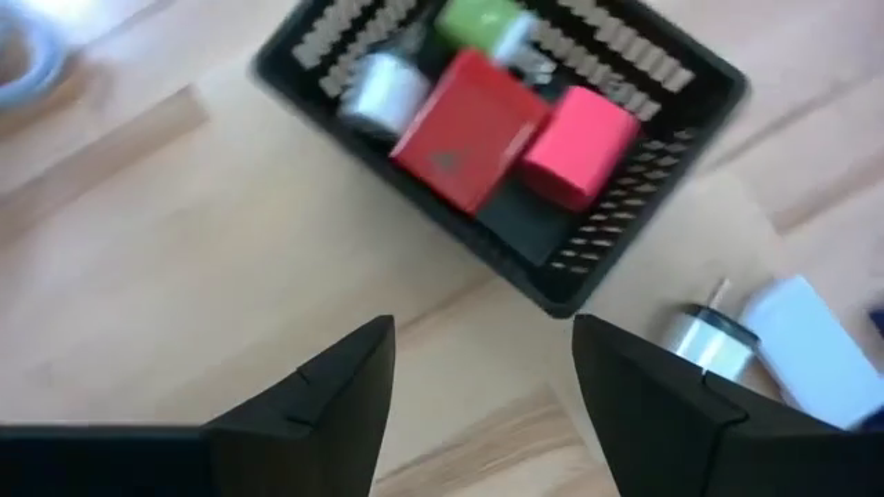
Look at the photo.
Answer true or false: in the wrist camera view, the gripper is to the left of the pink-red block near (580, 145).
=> true
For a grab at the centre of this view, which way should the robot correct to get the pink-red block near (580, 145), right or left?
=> right
